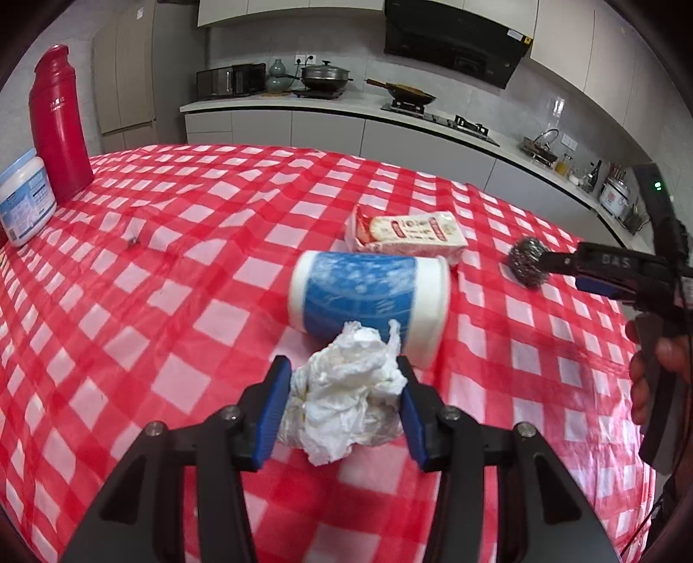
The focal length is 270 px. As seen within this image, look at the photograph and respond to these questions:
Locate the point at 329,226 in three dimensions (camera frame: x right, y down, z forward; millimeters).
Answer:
(-9, -70, 261)

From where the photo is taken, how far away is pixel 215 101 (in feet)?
4.191

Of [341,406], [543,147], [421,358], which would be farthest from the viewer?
[543,147]

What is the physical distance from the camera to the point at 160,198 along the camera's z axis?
0.930ft

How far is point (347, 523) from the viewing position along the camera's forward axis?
0.099 m

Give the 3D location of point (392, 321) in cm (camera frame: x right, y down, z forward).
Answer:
(2.6, 1.3, 12.6)

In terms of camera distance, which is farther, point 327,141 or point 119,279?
point 327,141

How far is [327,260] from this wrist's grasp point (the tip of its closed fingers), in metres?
0.059

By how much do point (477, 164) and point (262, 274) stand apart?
4.842 feet

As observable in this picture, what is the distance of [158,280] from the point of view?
0.619 feet

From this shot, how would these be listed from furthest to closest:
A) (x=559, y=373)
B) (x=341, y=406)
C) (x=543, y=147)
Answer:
(x=543, y=147) → (x=559, y=373) → (x=341, y=406)

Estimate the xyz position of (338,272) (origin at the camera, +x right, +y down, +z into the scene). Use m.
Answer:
(0.000, -0.013, 0.142)

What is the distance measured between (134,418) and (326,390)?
5.13 inches

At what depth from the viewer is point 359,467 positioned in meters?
0.121

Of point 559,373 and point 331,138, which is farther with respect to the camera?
point 331,138

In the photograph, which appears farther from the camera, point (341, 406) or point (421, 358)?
point (421, 358)

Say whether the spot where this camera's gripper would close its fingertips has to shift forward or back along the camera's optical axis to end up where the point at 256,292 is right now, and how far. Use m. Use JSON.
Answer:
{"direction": "forward", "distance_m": 0.063}

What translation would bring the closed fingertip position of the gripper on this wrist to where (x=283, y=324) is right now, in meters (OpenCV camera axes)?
(-0.037, -0.015, 0.048)

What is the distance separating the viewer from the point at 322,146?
4.493 ft

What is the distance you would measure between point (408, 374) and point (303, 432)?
1.85 inches

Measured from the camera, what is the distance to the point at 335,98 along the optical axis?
1.322 m

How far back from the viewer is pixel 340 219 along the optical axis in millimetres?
272

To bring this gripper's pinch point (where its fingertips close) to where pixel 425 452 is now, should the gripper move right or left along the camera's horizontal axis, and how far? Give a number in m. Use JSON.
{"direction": "right", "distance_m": 0.025}

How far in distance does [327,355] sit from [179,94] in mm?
2197

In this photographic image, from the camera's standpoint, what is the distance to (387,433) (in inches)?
3.75

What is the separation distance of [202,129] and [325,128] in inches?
35.01

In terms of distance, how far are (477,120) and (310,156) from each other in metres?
1.779
